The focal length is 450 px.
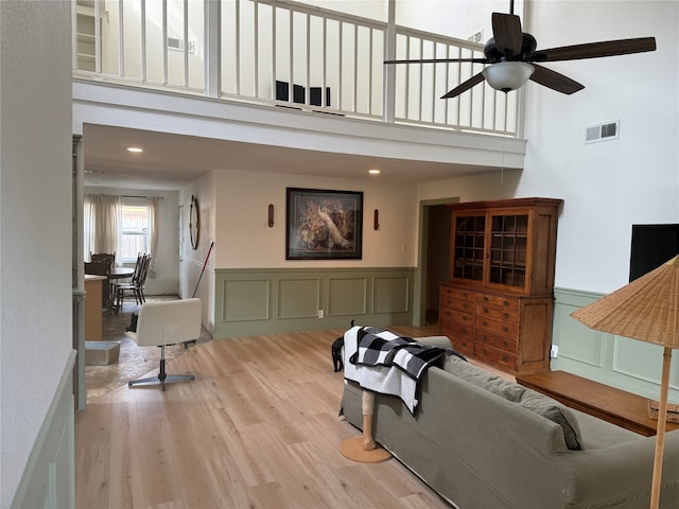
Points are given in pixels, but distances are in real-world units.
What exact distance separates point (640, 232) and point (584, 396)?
1622mm

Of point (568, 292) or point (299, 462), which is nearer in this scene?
point (299, 462)

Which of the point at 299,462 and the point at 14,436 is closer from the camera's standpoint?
the point at 14,436

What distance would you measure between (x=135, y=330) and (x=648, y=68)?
514 centimetres

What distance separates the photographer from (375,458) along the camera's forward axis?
292 centimetres

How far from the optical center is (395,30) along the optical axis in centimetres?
441

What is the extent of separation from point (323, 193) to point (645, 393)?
14.5 feet

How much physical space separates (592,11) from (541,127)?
3.82 feet

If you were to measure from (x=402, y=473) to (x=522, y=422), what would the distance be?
1.12m

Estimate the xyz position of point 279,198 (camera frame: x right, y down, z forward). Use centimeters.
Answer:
(-83, -77, 627)

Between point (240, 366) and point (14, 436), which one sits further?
point (240, 366)

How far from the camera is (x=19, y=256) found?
787mm

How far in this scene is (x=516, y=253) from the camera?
16.1 ft

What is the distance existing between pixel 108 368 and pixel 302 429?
2478 millimetres

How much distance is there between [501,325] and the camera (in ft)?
16.1

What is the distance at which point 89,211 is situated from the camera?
9.13m

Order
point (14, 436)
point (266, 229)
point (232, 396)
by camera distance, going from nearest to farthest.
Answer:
point (14, 436) < point (232, 396) < point (266, 229)

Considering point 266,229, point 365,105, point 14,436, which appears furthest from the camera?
point 365,105

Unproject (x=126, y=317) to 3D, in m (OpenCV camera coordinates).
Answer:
(-3.45, 1.02, 7.31)

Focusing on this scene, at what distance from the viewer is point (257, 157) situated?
15.9ft

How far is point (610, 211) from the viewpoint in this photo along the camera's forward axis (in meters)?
4.30

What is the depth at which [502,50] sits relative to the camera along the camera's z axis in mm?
2496

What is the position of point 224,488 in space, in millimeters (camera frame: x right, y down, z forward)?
(-658, 1337, 2580)
